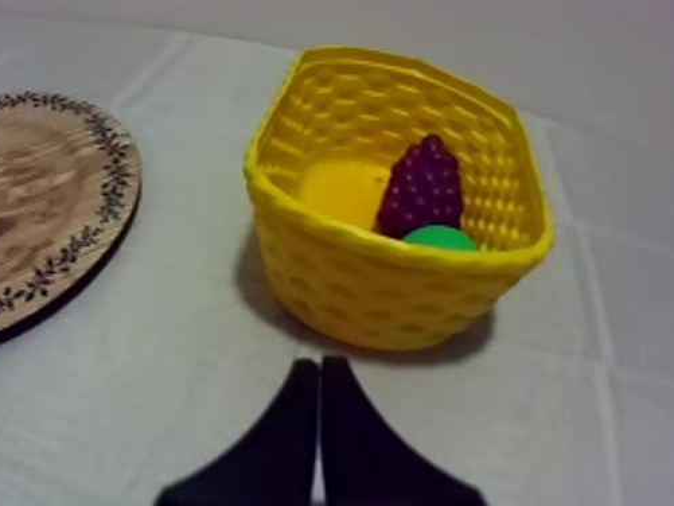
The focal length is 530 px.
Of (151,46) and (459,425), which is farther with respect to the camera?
(151,46)

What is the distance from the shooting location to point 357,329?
0.975 ft

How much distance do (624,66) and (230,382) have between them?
0.592 metres

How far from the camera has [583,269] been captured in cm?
41.9

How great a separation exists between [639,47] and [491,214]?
0.389 m

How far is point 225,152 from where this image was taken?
434mm

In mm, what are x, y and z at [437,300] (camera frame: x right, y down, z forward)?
(52, 25, 267)

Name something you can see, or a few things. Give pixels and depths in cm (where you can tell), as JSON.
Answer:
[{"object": "green fruit", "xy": [437, 238]}, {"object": "basket", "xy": [386, 290], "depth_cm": 26.2}]

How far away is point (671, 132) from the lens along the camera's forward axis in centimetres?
60.6

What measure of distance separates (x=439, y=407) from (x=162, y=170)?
10.95 inches

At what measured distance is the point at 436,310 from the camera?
0.274 meters

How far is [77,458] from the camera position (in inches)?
9.24

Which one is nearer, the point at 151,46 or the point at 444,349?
the point at 444,349

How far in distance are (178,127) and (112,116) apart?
0.204 ft

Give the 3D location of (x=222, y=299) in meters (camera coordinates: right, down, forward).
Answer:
(-0.073, 0.030, 0.327)

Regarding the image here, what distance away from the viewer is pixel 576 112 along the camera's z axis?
2.000ft

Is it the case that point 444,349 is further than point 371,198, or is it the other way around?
point 371,198

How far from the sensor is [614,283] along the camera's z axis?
1.369 feet
